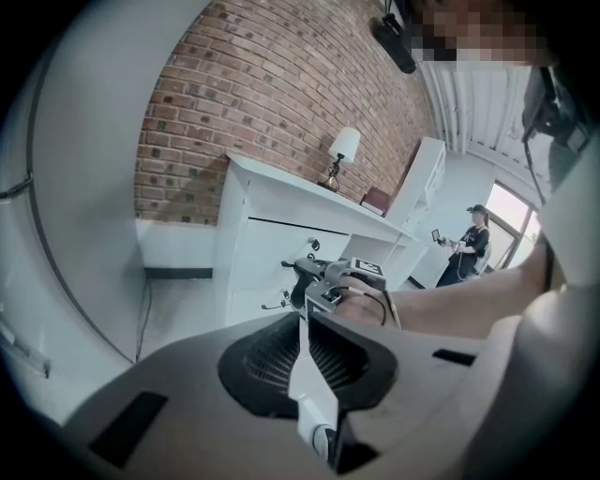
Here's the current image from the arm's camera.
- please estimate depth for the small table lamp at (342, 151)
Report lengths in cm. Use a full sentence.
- From the viewpoint of this photo, the small table lamp at (342, 151) is 67.5 centimeters away.
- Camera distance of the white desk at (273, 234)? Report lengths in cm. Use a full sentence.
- The z-distance from the camera to the white desk at (273, 234) is 28.4 centimeters.
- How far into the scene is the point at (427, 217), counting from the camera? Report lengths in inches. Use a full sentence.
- The estimated depth of the point at (427, 217) from the camera is 78.8 inches.
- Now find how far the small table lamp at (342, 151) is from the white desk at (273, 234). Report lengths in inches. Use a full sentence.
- The white desk at (273, 234) and the small table lamp at (342, 151) are 26.6 inches apart.
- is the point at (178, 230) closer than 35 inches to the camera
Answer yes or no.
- Yes.
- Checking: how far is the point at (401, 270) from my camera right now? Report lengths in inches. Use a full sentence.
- The distance from the camera to the point at (401, 270) is 54.8 inches.
